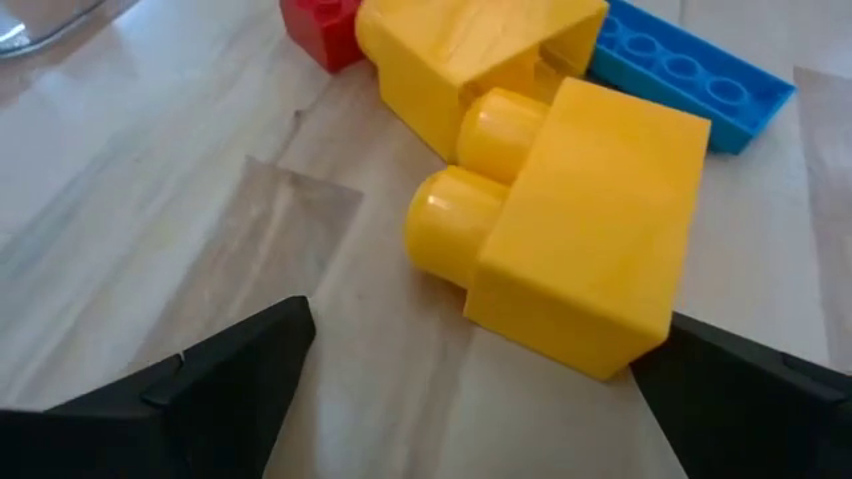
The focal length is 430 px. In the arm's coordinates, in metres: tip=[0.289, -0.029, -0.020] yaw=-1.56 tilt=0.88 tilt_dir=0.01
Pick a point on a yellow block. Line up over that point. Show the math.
Yellow block: pixel (569, 270)
Going straight down, the gripper lands at: (468, 318)
Error right in the image ~ 0.016 m
Error up in the image ~ -0.003 m
Image right, in the arm's axes = (cos(yaw), sin(yaw)) = (cos(-1.56), sin(-1.56)) = (0.011, -1.000)
Image up, in the arm's axes = (-sin(yaw), cos(yaw)) = (1.000, 0.011)
Move = error right * image right + error up * image up = 0.016 * (0.011, -1.000) + (-0.003) * (1.000, 0.011) = (-0.003, -0.016) m
Goal = tip + move = (0.289, -0.029) + (-0.003, -0.016) = (0.286, -0.045) m
Length of the move = sqrt((-0.003)**2 + (-0.016)**2) = 0.016 m
Lined up to begin with (within 0.02 m)? 0.016 < 0.02, so yes
